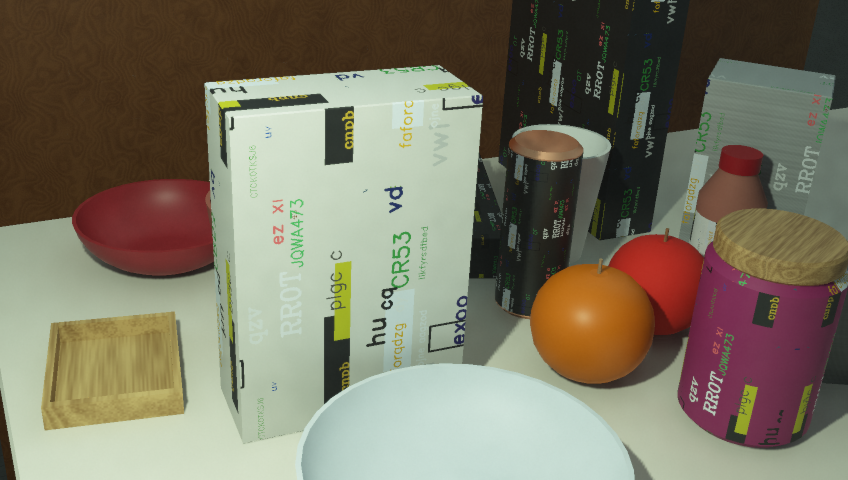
**Question:** Need the farther of the box at x=337, y=233 and the tray at x=112, y=371 from the camera.
(A) the box
(B) the tray
**Answer:** B

**Question:** What distance is the can at x=536, y=215 from the camera at?
(A) 329 millimeters
(B) 690 millimeters
(C) 3048 millimeters
(D) 1450 millimeters
**Answer:** B

**Question:** Depth reading at pixel x=641, y=53?
(A) 789 millimeters
(B) 1440 millimeters
(C) 2628 millimeters
**Answer:** A

**Question:** What is the depth value of the bowl at x=148, y=226?
(A) 823 millimeters
(B) 389 millimeters
(C) 566 millimeters
**Answer:** A

**Question:** Straight-line distance, pixel x=166, y=212 to the box at x=337, y=233?
(A) 332 millimeters
(B) 155 millimeters
**Answer:** A

**Question:** What depth would a depth sensor at the camera report for pixel x=803, y=316?
(A) 558 millimeters
(B) 337 millimeters
**Answer:** A

**Question:** closer to camera: pixel x=521, y=391 or pixel x=752, y=173?
(A) pixel x=752, y=173
(B) pixel x=521, y=391
**Answer:** B

**Question:** how far away is pixel x=166, y=212 from the camera in this shot
(A) 833 millimeters
(B) 1654 millimeters
(C) 419 millimeters
**Answer:** A

